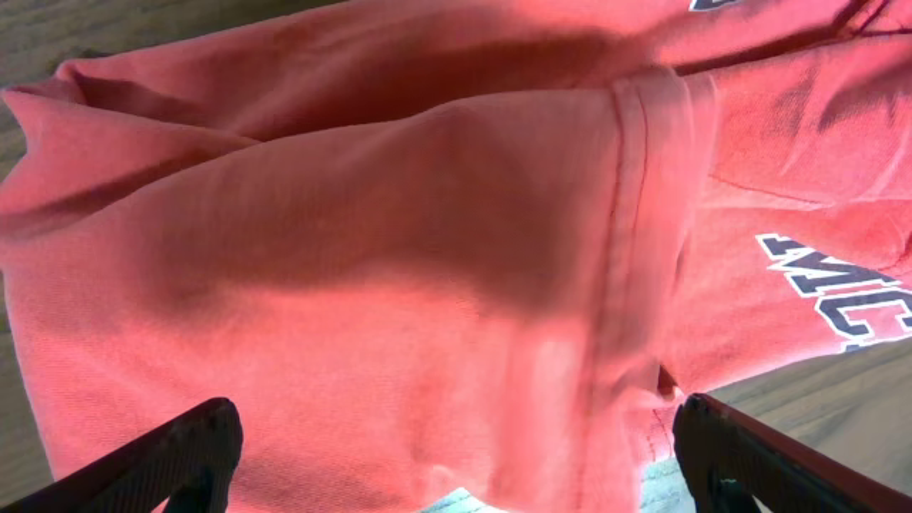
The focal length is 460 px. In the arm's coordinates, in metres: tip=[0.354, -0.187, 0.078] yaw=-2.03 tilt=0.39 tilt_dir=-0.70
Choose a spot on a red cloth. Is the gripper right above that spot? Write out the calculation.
Red cloth: pixel (352, 201)
Where the gripper would land: (440, 350)
Error right in the image: about -0.026 m
Error up in the image: about 0.046 m
Image right, in the arm's axes = (cos(yaw), sin(yaw)) = (cos(-2.03), sin(-2.03)) = (-0.443, -0.896)
Image up, in the arm's axes = (-sin(yaw), cos(yaw)) = (0.896, -0.443)
Move = error right * image right + error up * image up = -0.026 * (-0.443, -0.896) + 0.046 * (0.896, -0.443) = (0.053, 0.003) m
Goal = tip + move = (0.354, -0.187) + (0.053, 0.003) = (0.407, -0.184) m
Length of the move = sqrt(0.053^2 + 0.003^2) = 0.053 m
Lined up (within 0.02 m)? 0.053 >= 0.02, so no
